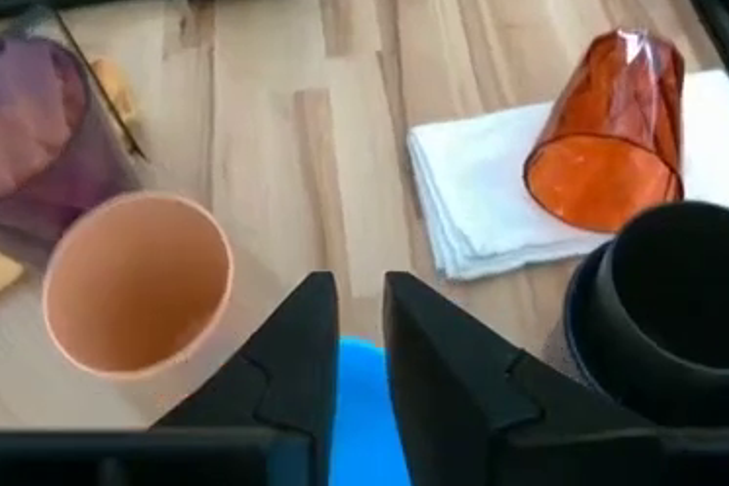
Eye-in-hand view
Operator: Could you work out how the blue mug at (370, 416) must move to reach the red-orange tumbler at (616, 125), in terms of the camera's left/right, up/down and forward/back? (in m)
Robot: Right 0.142 m, up 0.154 m, forward 0.030 m.
Operator: The location of the black mug at (694, 301): how do I move the blue mug at (370, 416) there, using the camera's left/right, up/down and forward/back? (in m)
Robot: Right 0.157 m, up 0.063 m, back 0.020 m.
